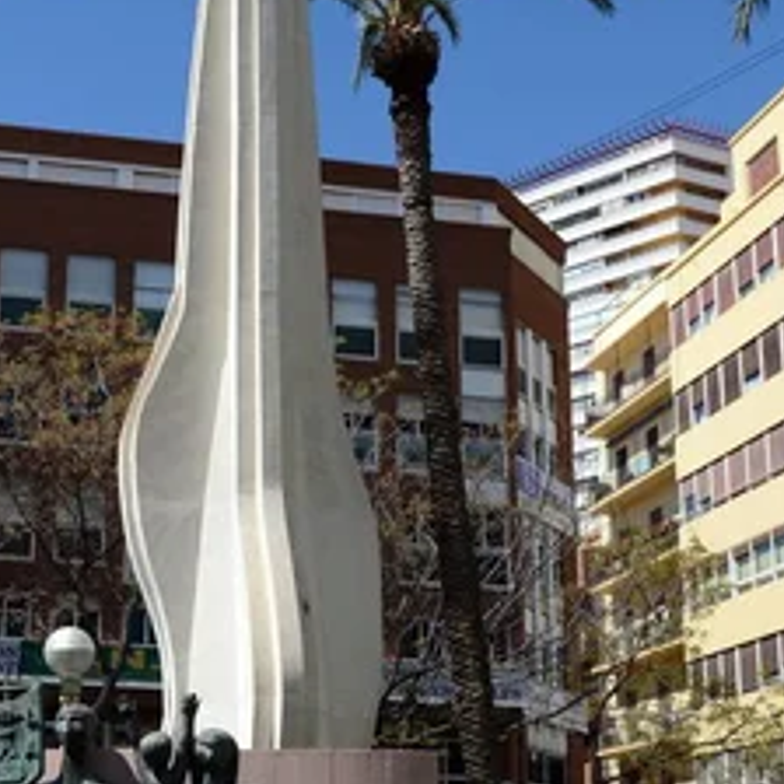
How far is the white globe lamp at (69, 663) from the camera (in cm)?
800.0
